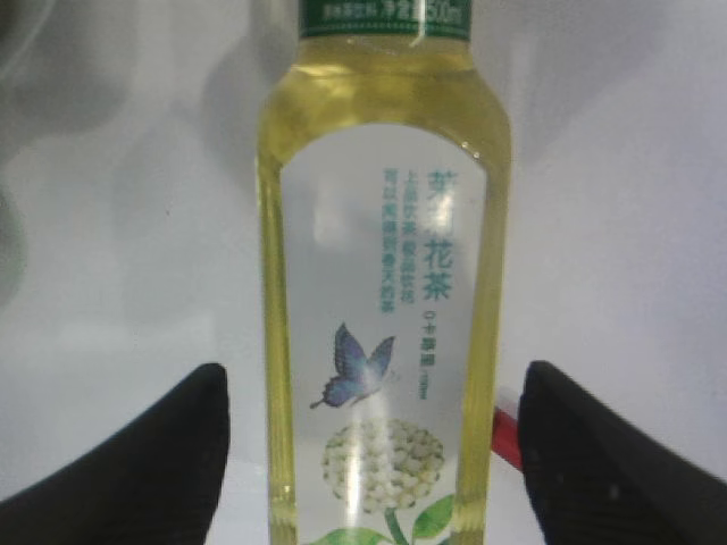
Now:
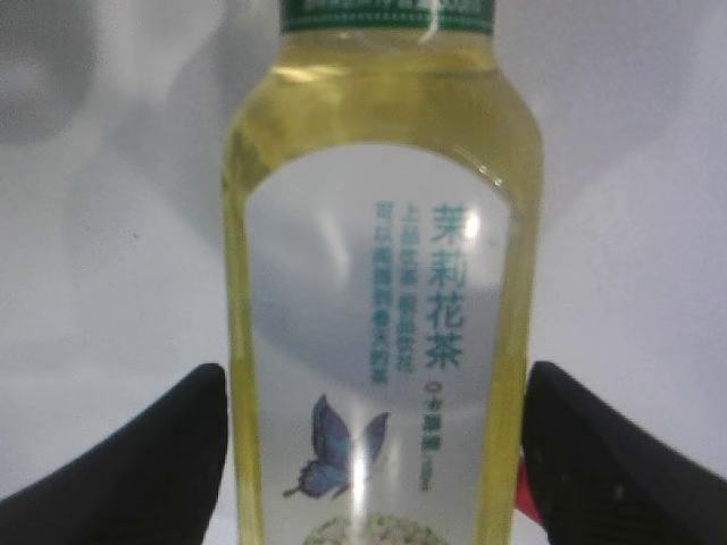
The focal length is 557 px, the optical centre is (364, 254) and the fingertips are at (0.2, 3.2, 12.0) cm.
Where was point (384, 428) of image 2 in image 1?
[391, 348]
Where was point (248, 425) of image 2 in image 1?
[281, 350]
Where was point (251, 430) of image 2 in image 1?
[284, 355]
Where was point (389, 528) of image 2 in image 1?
[395, 430]
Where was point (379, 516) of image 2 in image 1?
[387, 420]
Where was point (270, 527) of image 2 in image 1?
[299, 434]
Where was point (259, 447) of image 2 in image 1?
[290, 369]
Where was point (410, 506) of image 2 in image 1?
[411, 412]
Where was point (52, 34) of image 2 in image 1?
[100, 42]
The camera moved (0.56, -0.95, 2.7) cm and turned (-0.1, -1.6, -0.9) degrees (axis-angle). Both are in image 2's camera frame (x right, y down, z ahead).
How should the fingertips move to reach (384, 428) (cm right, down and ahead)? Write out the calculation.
Same point in image 1: (391, 348)
Lens distortion: small
Without the rotation = (391, 348) rotated by (0.1, 1.6, 0.9) degrees = (405, 348)
Shift in y = 348 − 428 = -80 px
Pixels from centre = 348 − 254 = 94 px
Depth = (focal length × move down − pixels from centre × move ahead) ÷ shift = (557 × (-0.95) − 94 × 2.7) ÷ (-80) = (-529.15 − 253.8) ÷ (-80) = -782.95 ÷ (-80) = 9.8 cm
Right of the camera = (x − centre x) × depth ÷ focal length = (384 − 364) × 9.8 ÷ 557 = 0.4 cm
Down from the camera = (y − centre y) × depth ÷ focal length = (428 − 254) × 9.8 ÷ 557 = 3.1 cm
From the fingertips = (right, down, depth) − fingertips = (0.4, 3.1, 9.8) − (0.2, 3.2, 12.0) = (0.2, -0.1, -2.2) cm
Would closing now pinch that exact spot? yes
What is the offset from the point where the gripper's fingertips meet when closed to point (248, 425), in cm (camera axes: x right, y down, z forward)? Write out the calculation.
Same point in image 1: (281, 350)
Lens distortion: small
Without the rotation = (281, 350) rotated by (0.1, 1.6, 0.9) degrees = (295, 347)
Shift in y = 347 − 425 = -78 px
Pixels from centre = 347 − 254 = 93 px
Depth = (focal length × move down − pixels from centre × move ahead) ÷ shift = (557 × (-0.95) − 93 × 2.7) ÷ (-78) = (-529.15 − 251.1) ÷ (-78) = -780.25 ÷ (-78) = 10.0 cm
Right of the camera = (x − centre x) × depth ÷ focal length = (248 − 364) × 10.0 ÷ 557 = -2.1 cm
Down from the camera = (y − centre y) × depth ÷ focal length = (425 − 254) × 10.0 ÷ 557 = 3.1 cm
From the fingertips = (right, down, depth) − fingertips = (-2.1, 3.1, 10.0) − (0.2, 3.2, 12.0) = (-2.3, -0.1, -2.0) cm
Would closing now pinch that exact spot? maybe
